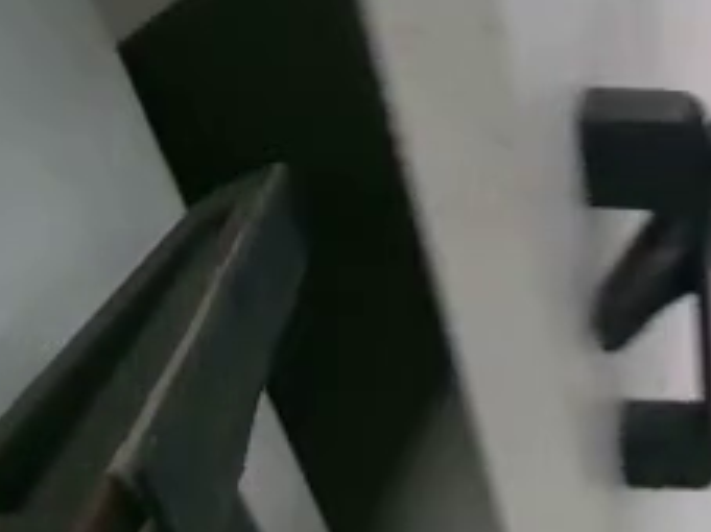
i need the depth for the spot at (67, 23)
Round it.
0.14 m
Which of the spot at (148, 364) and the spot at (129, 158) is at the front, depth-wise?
the spot at (148, 364)
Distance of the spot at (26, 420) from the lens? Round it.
0.09 m
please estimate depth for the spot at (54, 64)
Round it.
0.13 m
